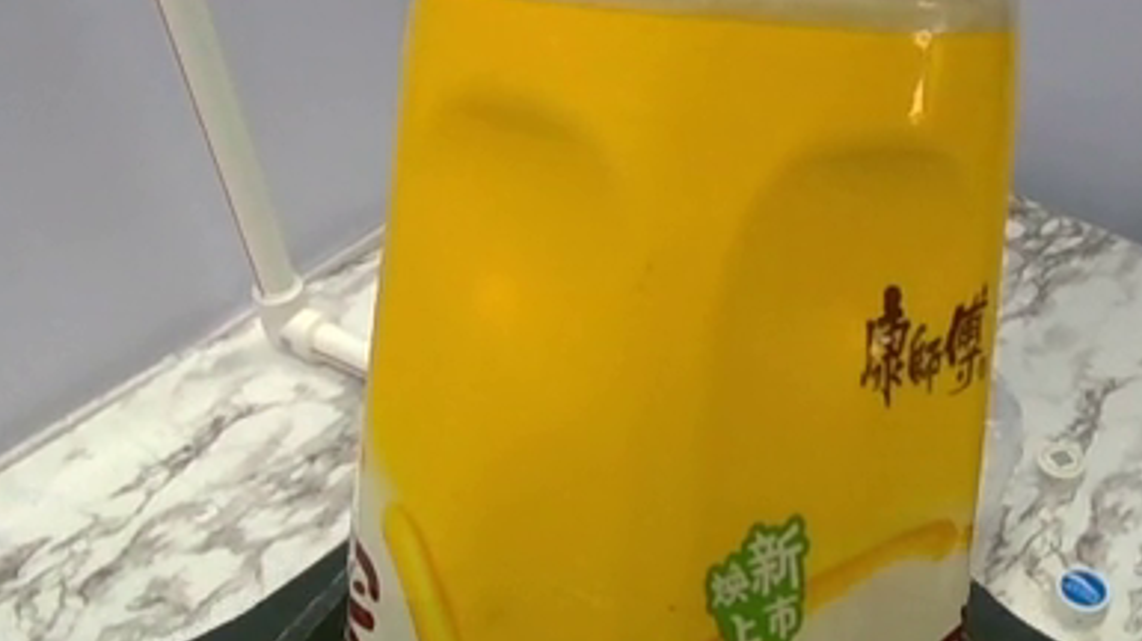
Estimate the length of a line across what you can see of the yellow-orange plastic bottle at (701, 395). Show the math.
Physical span ≈ 4.8 cm
Edge pixels: (376, 364), (987, 423)
Apparent span = √((987 − 376)² + (423 − 364)²) = 614 px
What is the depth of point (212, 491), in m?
0.699
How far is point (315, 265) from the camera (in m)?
0.857
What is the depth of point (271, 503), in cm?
69.3
